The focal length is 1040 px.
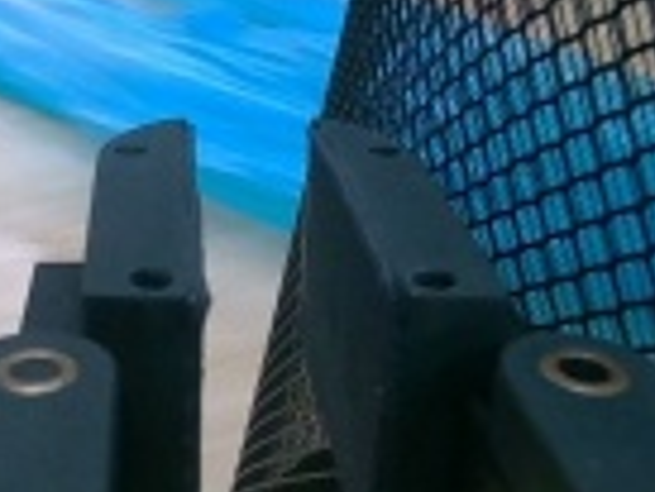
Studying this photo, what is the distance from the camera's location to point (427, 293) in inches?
3.05

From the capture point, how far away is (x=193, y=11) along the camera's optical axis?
468mm

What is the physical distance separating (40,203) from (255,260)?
0.252 ft

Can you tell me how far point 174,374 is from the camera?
0.080 m

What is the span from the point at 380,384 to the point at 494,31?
0.072m

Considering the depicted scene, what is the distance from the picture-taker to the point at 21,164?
0.362 meters

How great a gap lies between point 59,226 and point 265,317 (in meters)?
0.075

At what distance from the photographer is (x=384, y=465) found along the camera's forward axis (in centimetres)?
8.2

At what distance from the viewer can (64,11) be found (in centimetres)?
42.0

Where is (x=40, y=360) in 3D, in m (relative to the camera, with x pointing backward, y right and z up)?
(-0.069, -0.020, -0.008)

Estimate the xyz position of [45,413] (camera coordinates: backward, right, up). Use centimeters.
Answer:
(-6.4, -1.8, -1.1)

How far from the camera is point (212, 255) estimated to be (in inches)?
13.97

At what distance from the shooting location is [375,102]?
0.586 ft

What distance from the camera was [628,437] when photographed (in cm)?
6.7

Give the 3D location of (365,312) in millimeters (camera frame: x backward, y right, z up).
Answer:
(-85, 3, -5)
